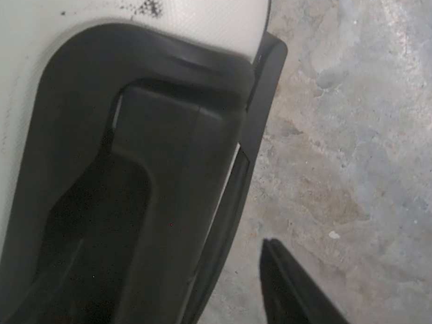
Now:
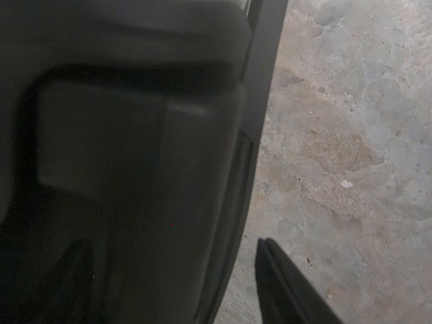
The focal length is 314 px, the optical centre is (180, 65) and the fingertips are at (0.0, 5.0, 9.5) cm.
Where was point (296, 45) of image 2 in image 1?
[299, 101]
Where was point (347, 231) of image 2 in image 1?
[331, 282]
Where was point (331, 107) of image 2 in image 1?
[325, 161]
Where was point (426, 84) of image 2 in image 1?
[409, 153]
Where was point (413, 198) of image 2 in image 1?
[395, 259]
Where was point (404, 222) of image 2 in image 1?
[386, 281]
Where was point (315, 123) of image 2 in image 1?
[310, 173]
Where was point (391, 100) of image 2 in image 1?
[378, 163]
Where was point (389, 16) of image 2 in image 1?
[380, 89]
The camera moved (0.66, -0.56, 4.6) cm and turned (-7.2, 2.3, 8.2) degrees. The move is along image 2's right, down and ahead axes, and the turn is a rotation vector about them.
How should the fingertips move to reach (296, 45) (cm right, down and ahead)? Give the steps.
In image 1: (299, 101)
Lens distortion: small, but non-square pixels can throw off triangulation
Depth ~ 24.5 cm
Right of the camera = (x - centre x) * depth / focal length = (296 - 180) * 24.5 / 314 = 9.1 cm
Down from the camera = (y - centre y) * depth / focal length = (45 - 65) * 24.5 / 314 = -1.6 cm
Offset = (right, down, depth) - fingertips = (9.1, -1.6, 24.5) - (0.0, 5.0, 9.5) = (9.1, -6.6, 15.0) cm
Would closing now pinch that exact spot? no
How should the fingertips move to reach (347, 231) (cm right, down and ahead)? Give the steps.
In image 1: (331, 282)
Lens distortion: small, but non-square pixels can throw off triangulation
Depth ~ 27.8 cm
Right of the camera ~ 14.8 cm
Down from the camera ~ 13.7 cm
Offset = (right, down, depth) - fingertips = (14.8, 13.7, 27.8) - (0.0, 5.0, 9.5) = (14.8, 8.7, 18.3) cm
Would closing now pinch that exact spot? no
